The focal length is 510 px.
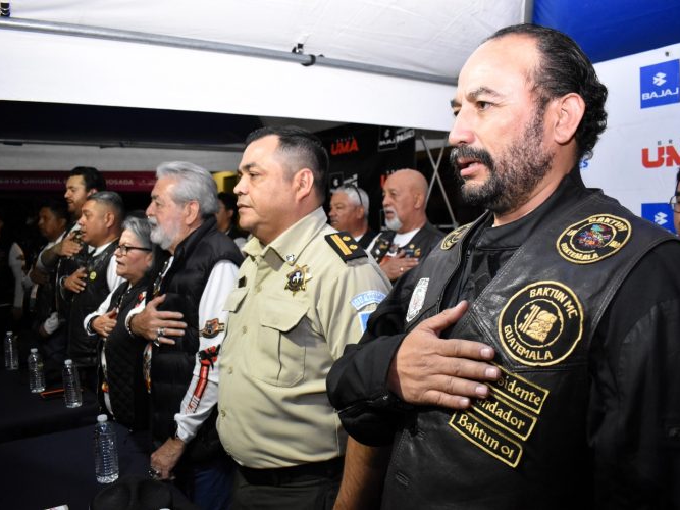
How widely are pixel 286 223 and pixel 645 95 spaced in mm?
1988

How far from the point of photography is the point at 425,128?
3.44 m

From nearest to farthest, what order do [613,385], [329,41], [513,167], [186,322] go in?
[613,385]
[513,167]
[186,322]
[329,41]

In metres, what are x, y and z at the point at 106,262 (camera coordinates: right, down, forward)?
(-1.79, 0.06, 3.87)

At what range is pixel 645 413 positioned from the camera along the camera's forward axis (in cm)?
80

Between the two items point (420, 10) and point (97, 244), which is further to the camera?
point (97, 244)

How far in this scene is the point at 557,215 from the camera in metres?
1.02

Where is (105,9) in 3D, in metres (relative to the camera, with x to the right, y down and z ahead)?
(-1.11, -1.16, 2.39)

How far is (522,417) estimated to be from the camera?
874mm

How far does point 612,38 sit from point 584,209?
225 cm

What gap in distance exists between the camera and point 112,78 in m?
2.46

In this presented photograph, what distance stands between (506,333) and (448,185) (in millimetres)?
5894

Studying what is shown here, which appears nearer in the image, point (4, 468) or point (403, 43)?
point (4, 468)

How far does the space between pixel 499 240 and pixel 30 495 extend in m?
1.91

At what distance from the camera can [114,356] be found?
279 cm

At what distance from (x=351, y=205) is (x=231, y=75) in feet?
8.58

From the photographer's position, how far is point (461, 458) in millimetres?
940

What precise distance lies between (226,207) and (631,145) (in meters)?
4.60

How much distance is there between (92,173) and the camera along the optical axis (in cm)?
481

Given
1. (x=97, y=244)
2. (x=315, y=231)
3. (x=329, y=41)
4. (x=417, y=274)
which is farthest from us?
(x=97, y=244)

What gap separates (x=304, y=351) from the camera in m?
1.79

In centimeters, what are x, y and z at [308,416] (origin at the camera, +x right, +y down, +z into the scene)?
(-11, 56, 175)

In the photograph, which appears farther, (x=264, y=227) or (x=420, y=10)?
(x=420, y=10)
